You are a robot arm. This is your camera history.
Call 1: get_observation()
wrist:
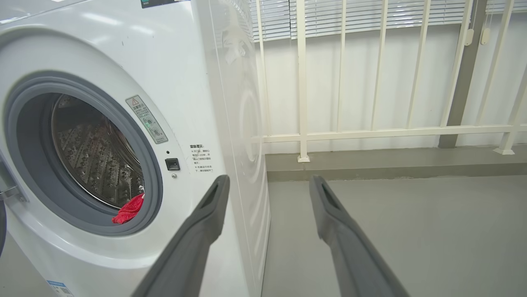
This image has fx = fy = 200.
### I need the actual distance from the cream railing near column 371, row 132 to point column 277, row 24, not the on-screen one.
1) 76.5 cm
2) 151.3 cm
1

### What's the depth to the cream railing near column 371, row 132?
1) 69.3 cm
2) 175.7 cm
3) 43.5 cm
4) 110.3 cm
4

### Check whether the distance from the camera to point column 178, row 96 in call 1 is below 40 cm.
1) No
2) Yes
2

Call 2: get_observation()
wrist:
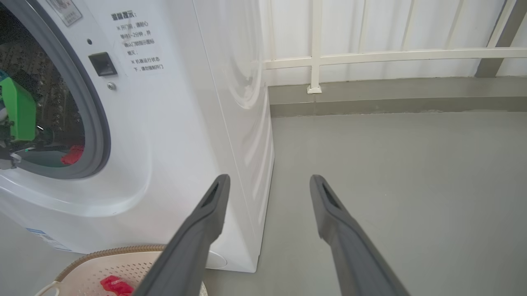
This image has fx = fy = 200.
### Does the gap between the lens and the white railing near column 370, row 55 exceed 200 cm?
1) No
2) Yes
1

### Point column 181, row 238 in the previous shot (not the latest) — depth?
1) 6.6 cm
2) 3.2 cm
1

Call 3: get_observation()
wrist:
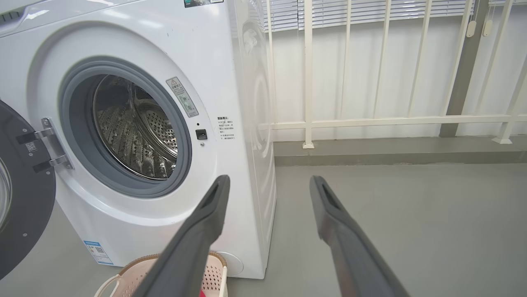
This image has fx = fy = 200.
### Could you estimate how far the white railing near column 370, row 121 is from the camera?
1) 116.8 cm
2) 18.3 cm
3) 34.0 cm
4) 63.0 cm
1

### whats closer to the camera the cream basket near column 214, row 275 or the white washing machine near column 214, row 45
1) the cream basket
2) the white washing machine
2

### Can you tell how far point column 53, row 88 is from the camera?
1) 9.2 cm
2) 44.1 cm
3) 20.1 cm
2

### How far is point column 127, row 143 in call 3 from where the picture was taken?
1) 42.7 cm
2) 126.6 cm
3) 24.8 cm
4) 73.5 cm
4

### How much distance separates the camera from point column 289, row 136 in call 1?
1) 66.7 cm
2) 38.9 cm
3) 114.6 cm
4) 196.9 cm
3

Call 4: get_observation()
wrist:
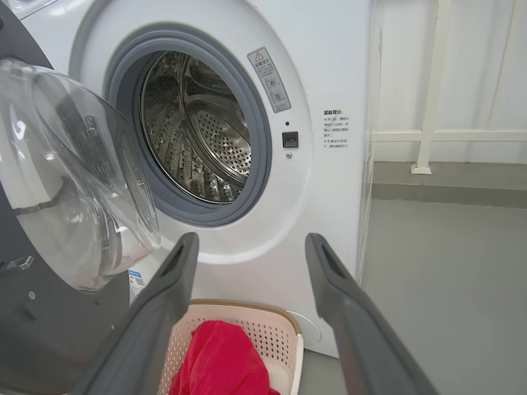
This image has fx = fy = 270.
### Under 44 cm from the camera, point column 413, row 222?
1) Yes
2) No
2

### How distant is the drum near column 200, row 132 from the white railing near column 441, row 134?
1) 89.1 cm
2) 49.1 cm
1

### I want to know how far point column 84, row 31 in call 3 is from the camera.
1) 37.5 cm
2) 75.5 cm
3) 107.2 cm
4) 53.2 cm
1

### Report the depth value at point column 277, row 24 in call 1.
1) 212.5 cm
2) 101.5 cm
2

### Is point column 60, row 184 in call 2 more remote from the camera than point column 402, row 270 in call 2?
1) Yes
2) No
2

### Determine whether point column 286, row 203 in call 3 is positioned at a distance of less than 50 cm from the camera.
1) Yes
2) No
2

